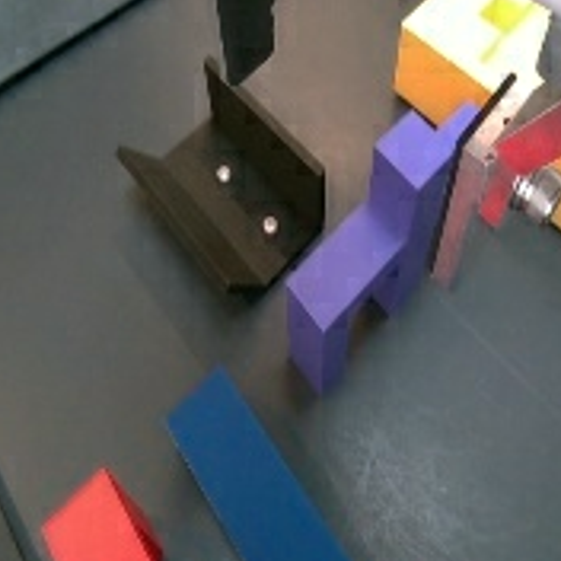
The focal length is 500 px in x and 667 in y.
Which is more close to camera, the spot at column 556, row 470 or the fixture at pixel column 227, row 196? The spot at column 556, row 470.
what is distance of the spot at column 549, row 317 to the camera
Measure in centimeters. 32.0 cm.
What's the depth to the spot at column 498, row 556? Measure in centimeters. 26.6 cm.
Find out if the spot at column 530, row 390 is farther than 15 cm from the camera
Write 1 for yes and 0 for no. 1
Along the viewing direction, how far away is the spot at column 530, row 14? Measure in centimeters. 37.2 cm.
